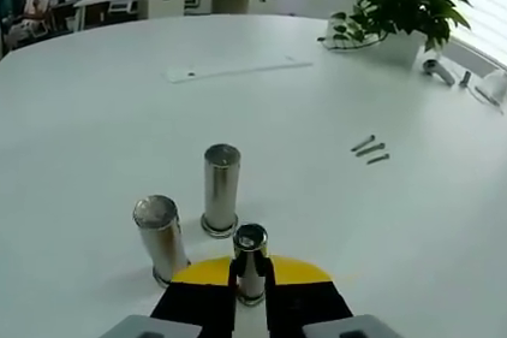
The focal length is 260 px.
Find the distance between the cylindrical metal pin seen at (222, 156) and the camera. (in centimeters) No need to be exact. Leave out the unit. 14
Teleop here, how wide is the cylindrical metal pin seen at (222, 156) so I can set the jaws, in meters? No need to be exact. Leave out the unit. 0.02
